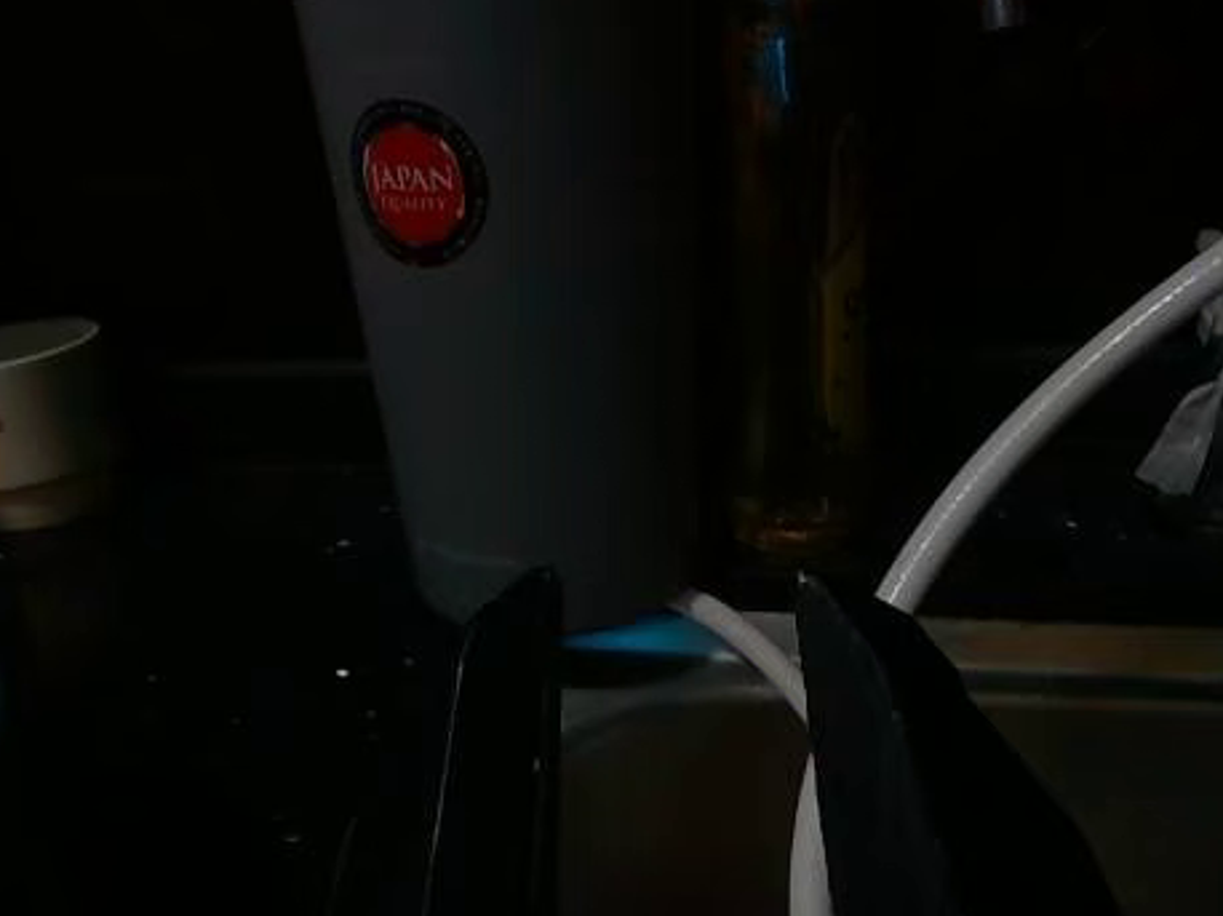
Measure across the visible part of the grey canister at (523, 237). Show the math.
Physical span ≈ 10.7 cm
Edge pixels: (353, 272), (686, 205)
Span in pixels = sqrt((686 - 353)^2 + (272 - 205)^2) = 340 px
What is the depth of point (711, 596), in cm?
40.0
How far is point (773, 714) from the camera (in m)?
0.385
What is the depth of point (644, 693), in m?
0.387
